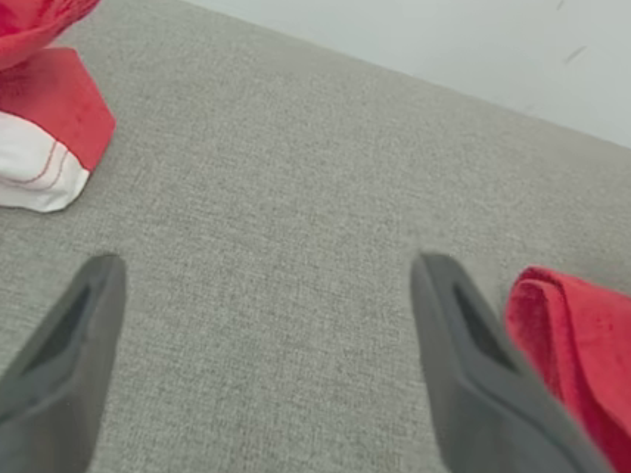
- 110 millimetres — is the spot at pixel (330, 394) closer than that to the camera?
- no
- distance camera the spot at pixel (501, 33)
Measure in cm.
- 61.4 centimetres
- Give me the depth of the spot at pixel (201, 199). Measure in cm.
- 26.4 centimetres
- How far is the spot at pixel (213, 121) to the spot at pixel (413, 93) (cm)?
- 15.1 centimetres
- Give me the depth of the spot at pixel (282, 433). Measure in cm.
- 20.3 centimetres
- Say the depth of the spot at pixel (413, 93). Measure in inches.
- 16.5 inches
